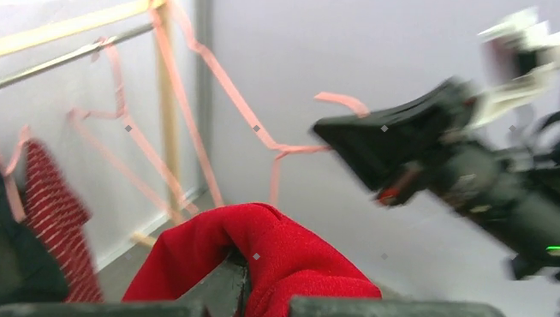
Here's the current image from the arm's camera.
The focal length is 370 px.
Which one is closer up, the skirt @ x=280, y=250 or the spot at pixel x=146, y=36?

The skirt @ x=280, y=250.

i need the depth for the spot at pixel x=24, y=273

34.0 centimetres.

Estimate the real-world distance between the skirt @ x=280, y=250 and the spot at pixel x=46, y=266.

36.3 centimetres.

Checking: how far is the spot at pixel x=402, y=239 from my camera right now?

86.9 centimetres.

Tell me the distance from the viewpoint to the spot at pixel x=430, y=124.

26.7 centimetres.

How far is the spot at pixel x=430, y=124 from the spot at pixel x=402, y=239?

66.5 centimetres.

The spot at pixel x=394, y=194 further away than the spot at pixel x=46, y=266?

No.

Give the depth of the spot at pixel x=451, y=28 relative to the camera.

64.3 centimetres.

